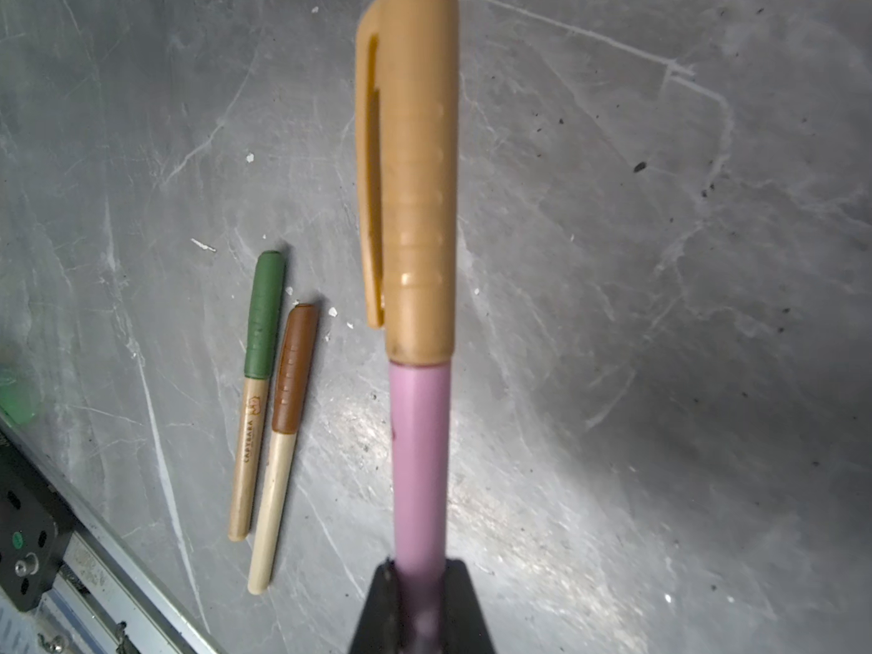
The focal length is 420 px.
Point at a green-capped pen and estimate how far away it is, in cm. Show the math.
Position in the image: (271, 264)
Opposite edges: (239, 540), (271, 251)
Size in pixels = sqrt((271 - 239)^2 + (540 - 251)^2) = 291 px
Actual size ≈ 13.7 cm
Distance from the camera = focal length * actual size / size in pixels = 420 * 13.7 / 291 = 19.8 cm
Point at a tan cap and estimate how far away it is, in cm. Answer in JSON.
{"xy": [408, 35], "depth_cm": 6.2}
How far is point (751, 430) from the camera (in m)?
0.145
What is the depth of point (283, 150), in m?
0.212
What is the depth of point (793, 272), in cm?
14.1
